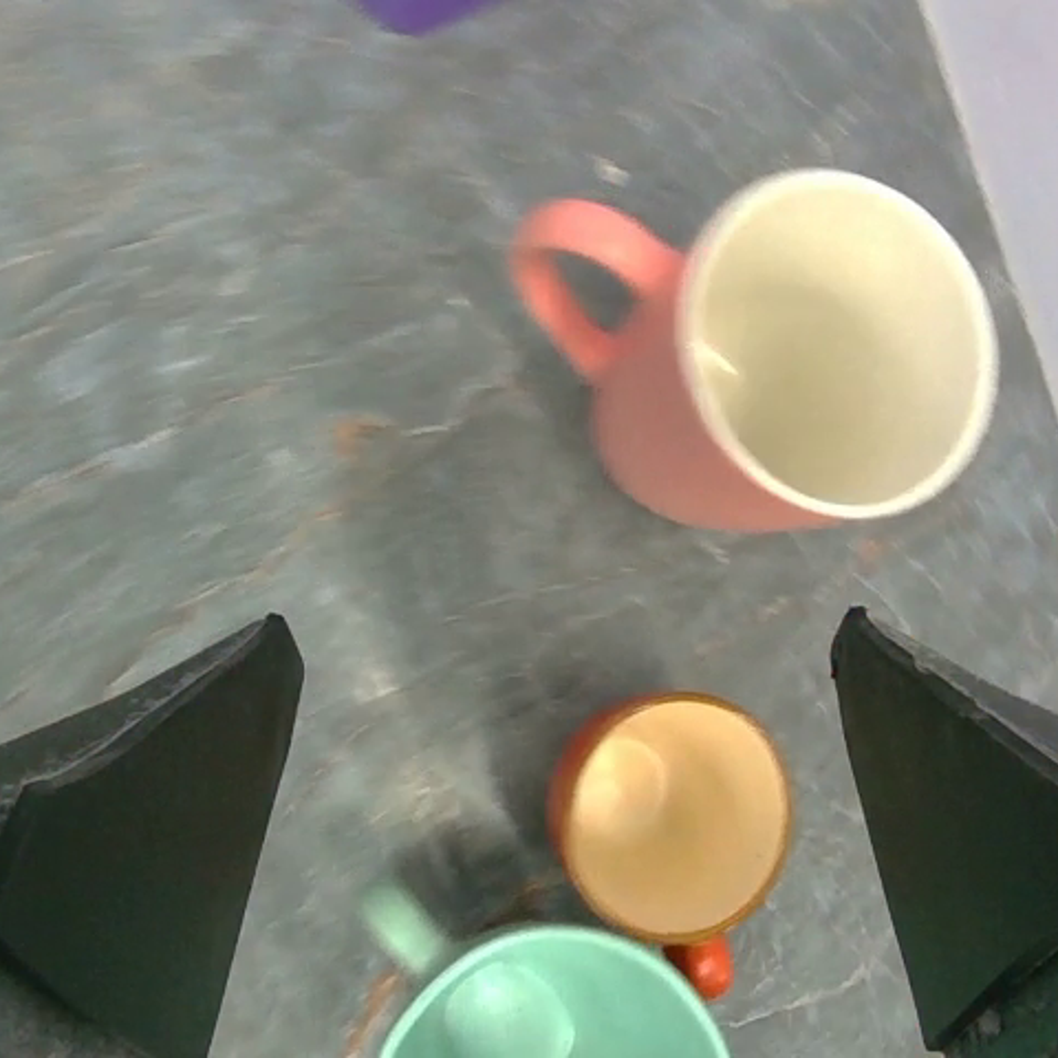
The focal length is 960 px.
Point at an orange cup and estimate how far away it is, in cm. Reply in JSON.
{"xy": [666, 794], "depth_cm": 29.1}
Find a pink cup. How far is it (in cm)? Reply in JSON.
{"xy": [790, 375], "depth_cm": 28.1}
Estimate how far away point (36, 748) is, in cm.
9.3
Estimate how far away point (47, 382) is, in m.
0.262
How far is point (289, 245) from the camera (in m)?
0.285
